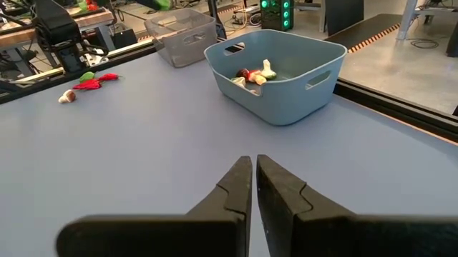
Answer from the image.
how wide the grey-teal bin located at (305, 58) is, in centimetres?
Around 21.3 centimetres

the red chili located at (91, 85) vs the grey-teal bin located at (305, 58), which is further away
The red chili

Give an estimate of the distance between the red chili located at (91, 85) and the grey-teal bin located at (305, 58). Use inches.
Around 18.9 inches

